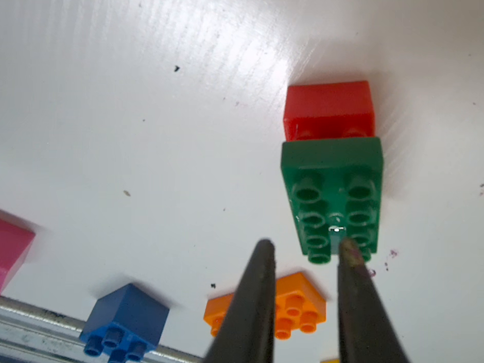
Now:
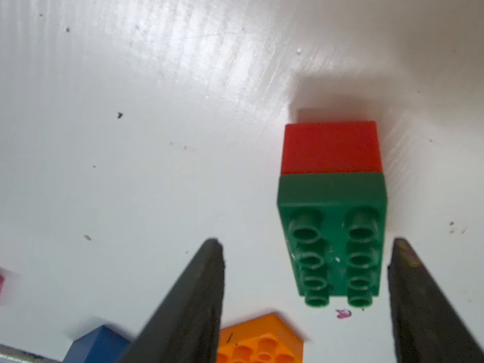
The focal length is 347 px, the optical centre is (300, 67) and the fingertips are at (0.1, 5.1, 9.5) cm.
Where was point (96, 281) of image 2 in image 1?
[127, 239]
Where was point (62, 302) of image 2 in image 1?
[90, 258]
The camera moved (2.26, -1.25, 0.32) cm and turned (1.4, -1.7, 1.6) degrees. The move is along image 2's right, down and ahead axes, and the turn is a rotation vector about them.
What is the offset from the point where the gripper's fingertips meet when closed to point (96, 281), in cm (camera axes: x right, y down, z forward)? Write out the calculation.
In image 1: (127, 239)
Lens distortion: small
With the camera's turn undone = (127, 239) rotated by (-1.4, 1.7, -1.6) degrees = (143, 252)
Disparity in x = 143 - 96 = 47 px
Pixels from centre = 143 - 300 = -157 px
Depth = (focal length * move right - pixels from centre * move ahead) / disparity = (347 * 2.26 - (-157) * 0.32) / 47 = (784.22 - (-50.24)) / 47 = 834.46 / 47 = 17.8 cm
Right of the camera ~ -10.6 cm
Down from the camera ~ 10.4 cm
From the fingertips = (right, down, depth) - fingertips = (-10.6, 10.4, 17.8) - (0.1, 5.1, 9.5) = (-10.7, 5.3, 8.3) cm
Is that point where the fingertips would close? no
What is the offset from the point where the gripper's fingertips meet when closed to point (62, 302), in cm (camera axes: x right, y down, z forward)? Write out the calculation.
In image 1: (90, 258)
Lens distortion: small
With the camera's turn undone = (90, 258) rotated by (-1.4, 1.7, -1.6) degrees = (106, 271)
Disparity in x = 106 - 62 = 44 px
Pixels from centre = 106 - 300 = -194 px
Depth = (focal length * move right - pixels from centre * move ahead) / disparity = (347 * 2.26 - (-194) * 0.32) / 44 = (784.22 - (-62.08)) / 44 = 846.3 / 44 = 19.2 cm
Right of the camera ~ -13.3 cm
Down from the camera ~ 12.2 cm
From the fingertips = (right, down, depth) - fingertips = (-13.3, 12.2, 19.2) - (0.1, 5.1, 9.5) = (-13.4, 7.1, 9.7) cm
Is that point where the fingertips would close? no
